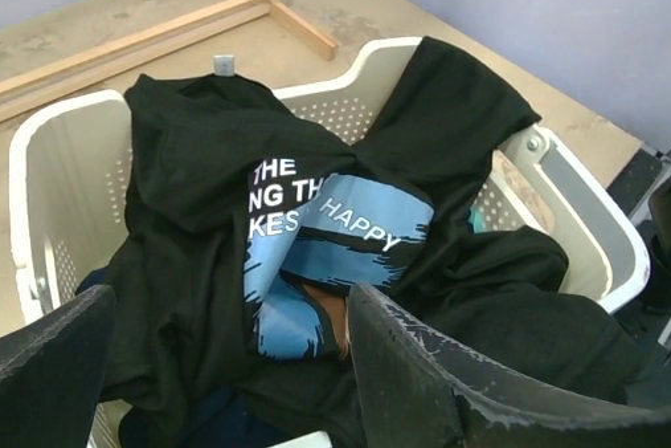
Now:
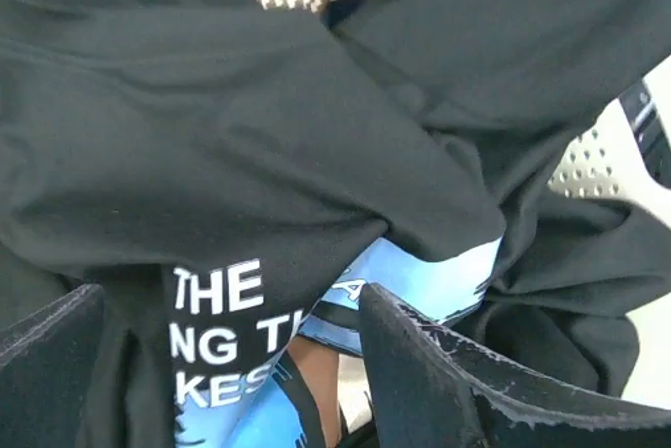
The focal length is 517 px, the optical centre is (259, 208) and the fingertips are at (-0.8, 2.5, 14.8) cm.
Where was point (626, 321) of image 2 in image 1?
[532, 285]
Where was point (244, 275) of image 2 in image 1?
[287, 162]
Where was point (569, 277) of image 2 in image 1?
[490, 259]
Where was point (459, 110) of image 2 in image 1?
[409, 173]
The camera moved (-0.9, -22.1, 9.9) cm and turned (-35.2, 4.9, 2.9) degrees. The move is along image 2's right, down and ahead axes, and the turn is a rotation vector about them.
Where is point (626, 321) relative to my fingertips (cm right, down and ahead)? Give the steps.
Same point in image 1: (532, 285)
Lens distortion: small
With the camera's turn undone = (532, 285) rotated by (35.2, -4.9, -2.9) degrees = (499, -63)
Shift in y = -63 − 321 = -384 px
Pixels from centre = -63 − 208 = -271 px
Depth = (focal length × move down − pixels from centre × move ahead) ÷ shift = (517 × (-22.1) − (-271) × 9.9) ÷ (-384) = (-11425.7 − (-2682.9)) ÷ (-384) = -8742.8 ÷ (-384) = 22.8 cm
Right of the camera ≈ 16.5 cm
Down from the camera ≈ 5.0 cm
Offset = (right, down, depth) − fingertips = (16.5, 5.0, 22.8) − (-0.8, 2.5, 14.8) = (17.3, 2.5, 8.0) cm
Would the fingertips close on that exact spot? no
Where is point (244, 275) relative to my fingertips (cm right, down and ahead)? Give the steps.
Same point in image 1: (287, 162)
Lens distortion: small
With the camera's turn undone = (287, 162) rotated by (35.2, -4.9, -2.9) degrees = (230, -231)
Shift in y = -231 − 275 = -506 px
Pixels from centre = -231 − 208 = -439 px
Depth = (focal length × move down − pixels from centre × move ahead) ÷ shift = (517 × (-22.1) − (-439) × 9.9) ÷ (-506) = (-11425.7 − (-4346.1)) ÷ (-506) = -7079.6 ÷ (-506) = 14.0 cm
Right of the camera = (x − centre x) × depth ÷ focal length = (244 − 259) × 14.0 ÷ 517 = -0.4 cm
Down from the camera = (y − centre y) × depth ÷ focal length = (275 − 208) × 14.0 ÷ 517 = 1.8 cm
Offset = (right, down, depth) − fingertips = (-0.4, 1.8, 14.0) − (-0.8, 2.5, 14.8) = (0.4, -0.7, -0.8) cm
Would the fingertips close on that exact spot? maybe
